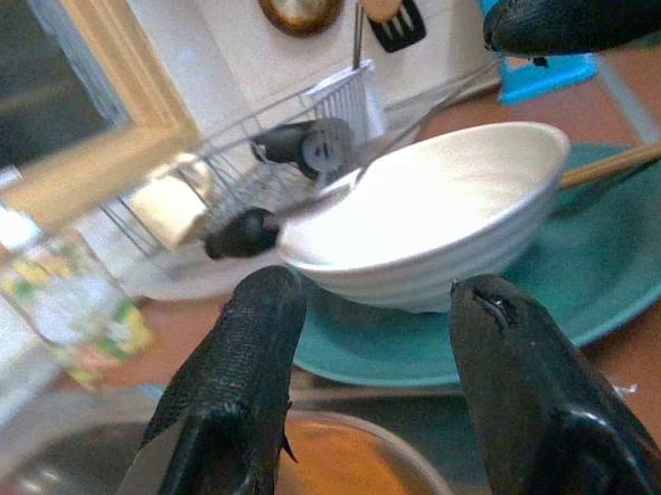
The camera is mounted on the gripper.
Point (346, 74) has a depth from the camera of 0.625 meters.
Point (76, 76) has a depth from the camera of 0.654 meters.
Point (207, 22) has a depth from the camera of 0.798 meters.
